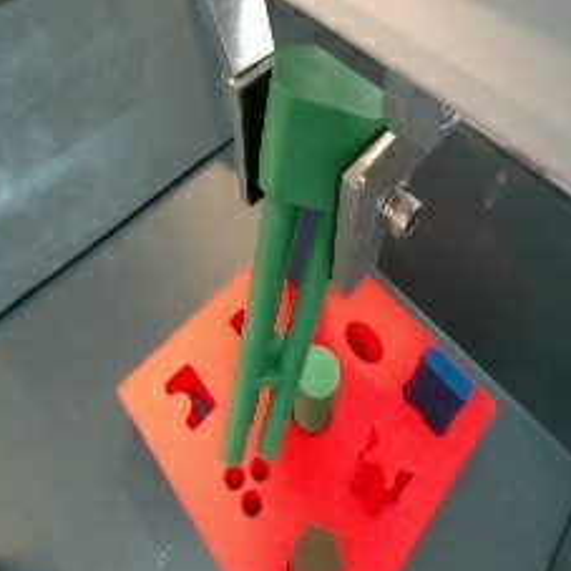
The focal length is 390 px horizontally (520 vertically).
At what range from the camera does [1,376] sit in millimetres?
385

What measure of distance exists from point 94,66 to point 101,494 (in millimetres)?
357

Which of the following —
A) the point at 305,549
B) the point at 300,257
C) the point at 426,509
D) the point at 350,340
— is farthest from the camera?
the point at 350,340

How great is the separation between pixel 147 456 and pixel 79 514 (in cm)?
6.4

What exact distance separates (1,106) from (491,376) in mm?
553

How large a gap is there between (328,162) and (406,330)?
265mm

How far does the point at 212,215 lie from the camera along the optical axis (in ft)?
1.601

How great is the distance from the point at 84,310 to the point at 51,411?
0.087m

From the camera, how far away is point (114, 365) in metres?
0.394

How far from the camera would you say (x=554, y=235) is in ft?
1.056

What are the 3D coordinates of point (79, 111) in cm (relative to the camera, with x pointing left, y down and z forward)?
(23.7, -14.9, 45.2)

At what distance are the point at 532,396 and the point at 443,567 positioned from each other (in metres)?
0.153

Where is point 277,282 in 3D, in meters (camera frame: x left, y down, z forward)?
(0.003, -0.001, 0.155)

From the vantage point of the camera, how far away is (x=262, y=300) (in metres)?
0.158

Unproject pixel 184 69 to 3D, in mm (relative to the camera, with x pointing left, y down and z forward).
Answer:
(131, -212, 516)

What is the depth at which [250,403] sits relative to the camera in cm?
18.7

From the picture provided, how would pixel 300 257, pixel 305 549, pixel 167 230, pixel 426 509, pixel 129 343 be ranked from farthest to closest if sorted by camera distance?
pixel 167 230 → pixel 129 343 → pixel 300 257 → pixel 426 509 → pixel 305 549

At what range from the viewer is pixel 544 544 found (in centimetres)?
32.8

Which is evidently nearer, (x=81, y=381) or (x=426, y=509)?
(x=426, y=509)

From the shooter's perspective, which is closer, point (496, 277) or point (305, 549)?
point (305, 549)

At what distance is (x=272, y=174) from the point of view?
0.129m

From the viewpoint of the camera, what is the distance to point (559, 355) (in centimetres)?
34.6

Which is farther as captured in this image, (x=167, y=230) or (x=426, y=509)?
(x=167, y=230)
